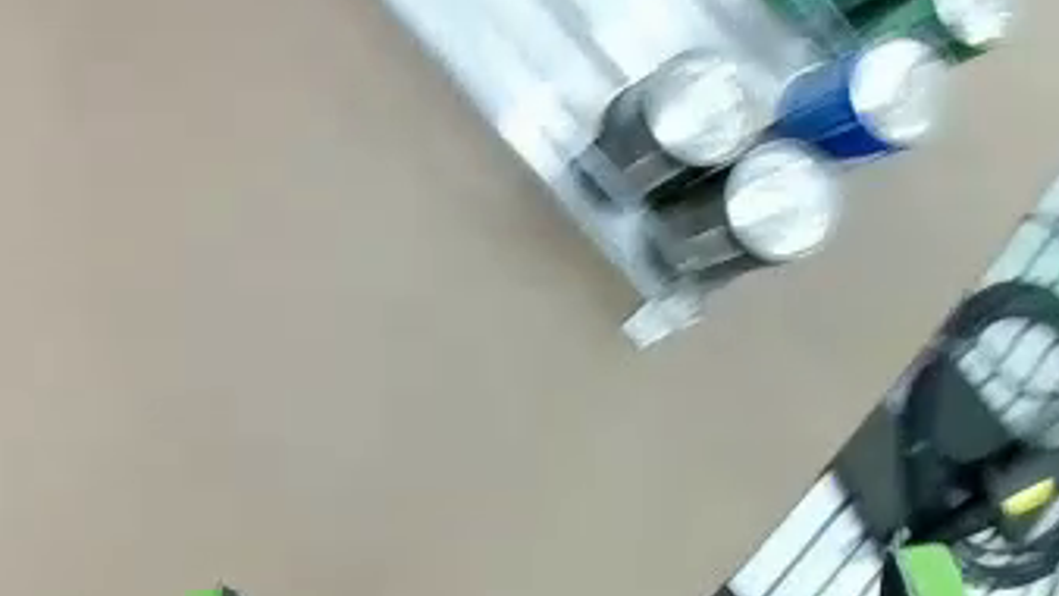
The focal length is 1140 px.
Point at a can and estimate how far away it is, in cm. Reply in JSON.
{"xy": [866, 105], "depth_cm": 47.7}
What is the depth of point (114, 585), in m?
0.511
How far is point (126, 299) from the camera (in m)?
0.530
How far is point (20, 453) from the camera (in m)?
0.508
